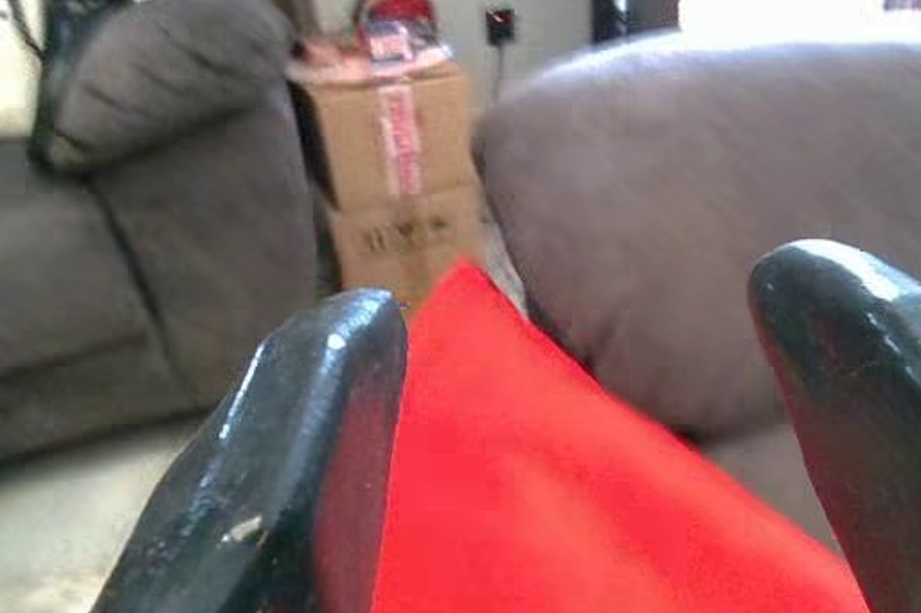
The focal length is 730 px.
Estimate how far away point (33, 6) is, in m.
0.853
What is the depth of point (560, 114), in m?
0.420
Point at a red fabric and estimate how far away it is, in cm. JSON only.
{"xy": [576, 567], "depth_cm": 25.3}
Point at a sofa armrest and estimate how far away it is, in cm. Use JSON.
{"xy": [144, 81], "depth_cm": 77.5}
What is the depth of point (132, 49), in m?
0.777
